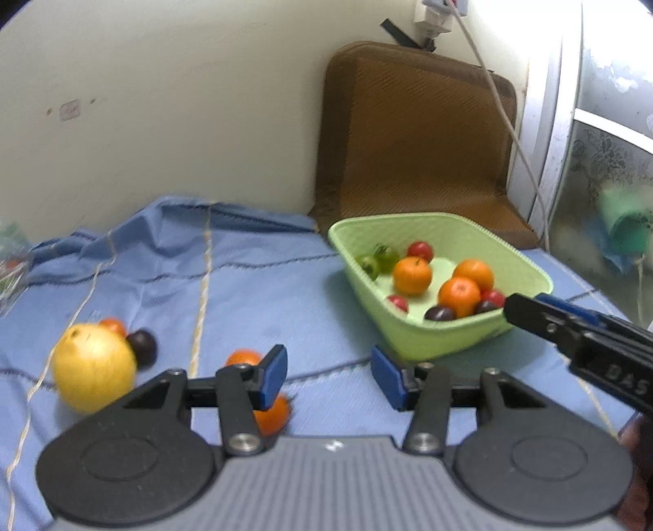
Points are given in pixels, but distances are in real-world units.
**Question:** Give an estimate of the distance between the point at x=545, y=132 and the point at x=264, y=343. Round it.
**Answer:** ~61 cm

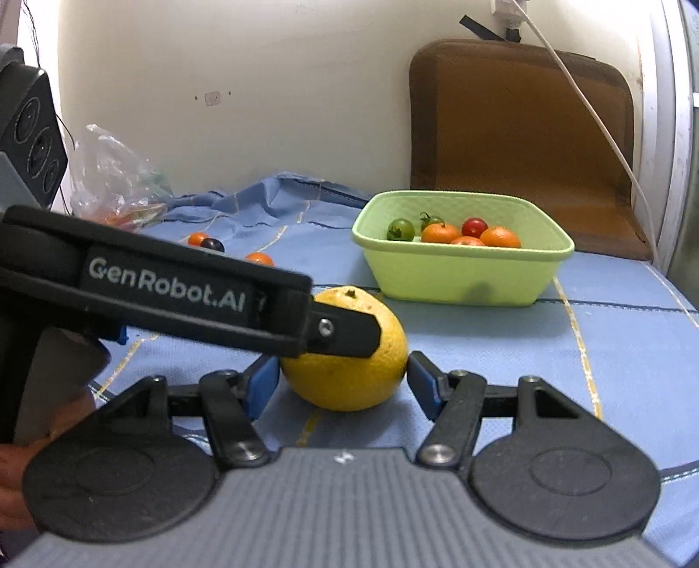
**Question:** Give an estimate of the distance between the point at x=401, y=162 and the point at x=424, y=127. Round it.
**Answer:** ~7 cm

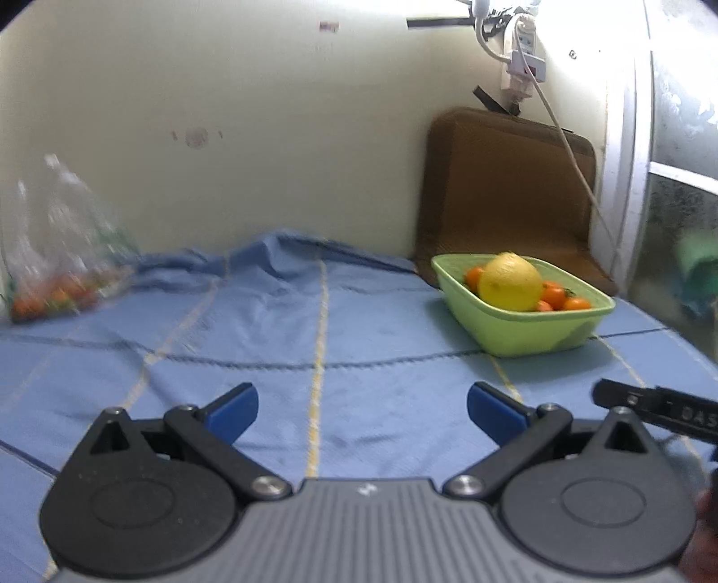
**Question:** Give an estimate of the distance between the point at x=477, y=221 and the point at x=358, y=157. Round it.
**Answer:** ~22 cm

